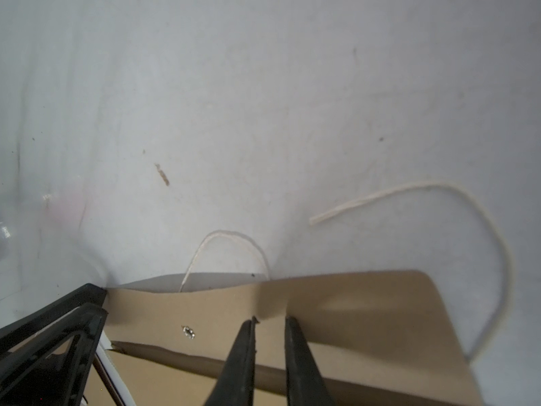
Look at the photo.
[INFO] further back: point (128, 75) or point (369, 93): point (128, 75)
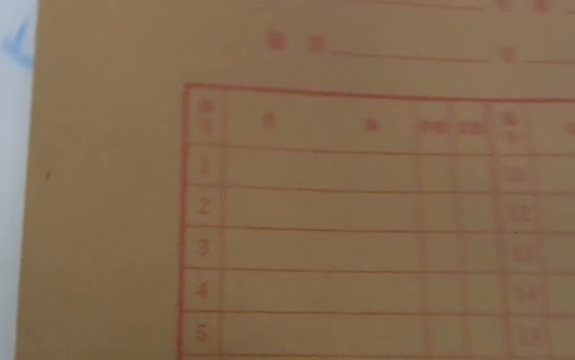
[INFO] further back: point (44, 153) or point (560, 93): point (560, 93)
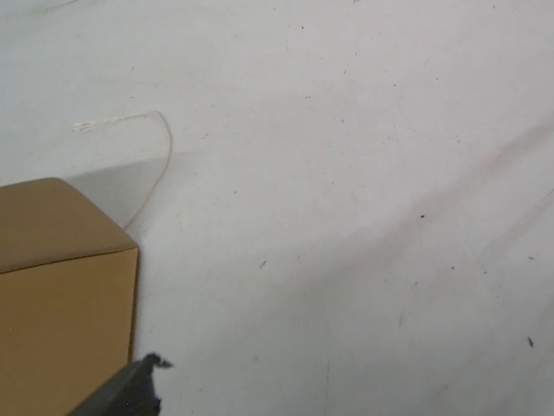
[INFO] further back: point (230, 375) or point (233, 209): point (233, 209)
